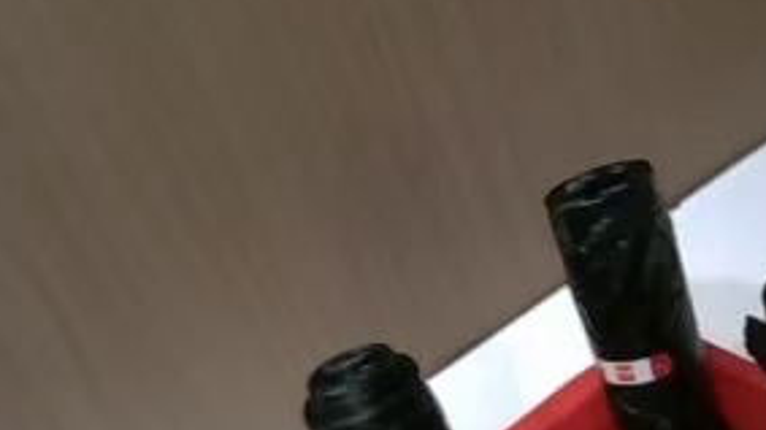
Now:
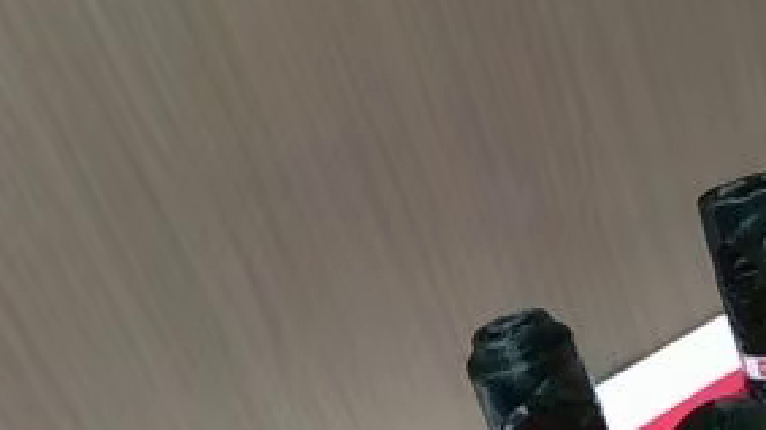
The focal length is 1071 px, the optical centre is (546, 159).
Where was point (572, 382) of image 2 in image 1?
[422, 423]
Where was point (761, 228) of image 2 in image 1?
[615, 232]
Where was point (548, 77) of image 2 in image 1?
[372, 51]
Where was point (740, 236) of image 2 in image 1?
[593, 242]
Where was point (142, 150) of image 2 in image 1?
out of view
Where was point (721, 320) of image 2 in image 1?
[567, 290]
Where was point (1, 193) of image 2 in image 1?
out of view
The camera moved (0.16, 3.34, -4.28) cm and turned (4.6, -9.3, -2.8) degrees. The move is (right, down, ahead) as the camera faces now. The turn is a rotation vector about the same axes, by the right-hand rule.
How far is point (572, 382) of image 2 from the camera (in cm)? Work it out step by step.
Match in image 1: (422, 423)
Lens distortion: small
Corrected for the turn = (422, 423) rotated by (-4.6, 9.3, 2.8) degrees = (581, 512)
Parallax in y = 512 − 382 = 130 px
Pixels from centre = 512 − 159 = 353 px
Depth = (focal length × move down − pixels from centre × move ahead) ÷ parallax = (1071 × 3.34 − 353 × (-4.28)) ÷ 130 = (3577.14 − (-1510.84)) ÷ 130 = 5087.98 ÷ 130 = 39.1 cm
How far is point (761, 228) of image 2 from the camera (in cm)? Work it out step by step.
Match in image 1: (615, 232)
Lens distortion: small
Corrected for the turn = (615, 232) rotated by (-4.6, 9.3, 2.8) degrees = (788, 330)
Parallax in y = 330 − 228 = 102 px
Pixels from centre = 330 − 159 = 171 px
Depth = (focal length × move down − pixels from centre × move ahead) ÷ parallax = (1071 × 3.34 − 171 × (-4.28)) ÷ 102 = (3577.14 − (-731.88)) ÷ 102 = 4309.02 ÷ 102 = 42.2 cm
